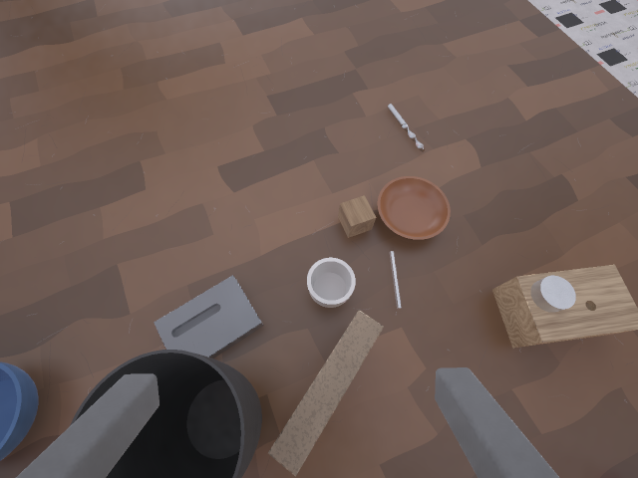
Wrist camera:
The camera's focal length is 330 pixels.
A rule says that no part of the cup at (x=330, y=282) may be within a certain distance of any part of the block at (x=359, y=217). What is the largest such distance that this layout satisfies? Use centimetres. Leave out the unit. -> 3.9
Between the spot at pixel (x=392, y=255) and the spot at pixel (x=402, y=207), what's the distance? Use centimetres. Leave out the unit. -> 6.1
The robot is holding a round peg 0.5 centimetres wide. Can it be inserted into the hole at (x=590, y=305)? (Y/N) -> Y.
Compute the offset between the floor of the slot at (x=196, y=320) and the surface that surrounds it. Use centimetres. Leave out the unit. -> 0.6
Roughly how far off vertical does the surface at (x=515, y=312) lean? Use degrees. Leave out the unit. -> 0
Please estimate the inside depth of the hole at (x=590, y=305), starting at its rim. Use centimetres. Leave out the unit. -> 0.6
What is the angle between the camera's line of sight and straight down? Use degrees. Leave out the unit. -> 24
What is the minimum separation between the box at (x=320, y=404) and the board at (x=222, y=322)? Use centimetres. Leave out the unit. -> 6.8
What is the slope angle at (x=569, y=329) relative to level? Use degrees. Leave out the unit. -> 0
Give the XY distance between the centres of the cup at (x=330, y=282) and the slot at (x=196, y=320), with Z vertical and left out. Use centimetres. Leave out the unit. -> 13.0
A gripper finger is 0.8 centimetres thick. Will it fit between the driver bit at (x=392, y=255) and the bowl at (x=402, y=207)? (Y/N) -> Y.
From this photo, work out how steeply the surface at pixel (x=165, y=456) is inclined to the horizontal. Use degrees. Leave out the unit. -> 81
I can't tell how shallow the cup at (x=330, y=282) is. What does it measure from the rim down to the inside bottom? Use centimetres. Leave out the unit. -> 2.6
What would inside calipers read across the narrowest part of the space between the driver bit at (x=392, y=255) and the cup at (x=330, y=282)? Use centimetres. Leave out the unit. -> 4.6
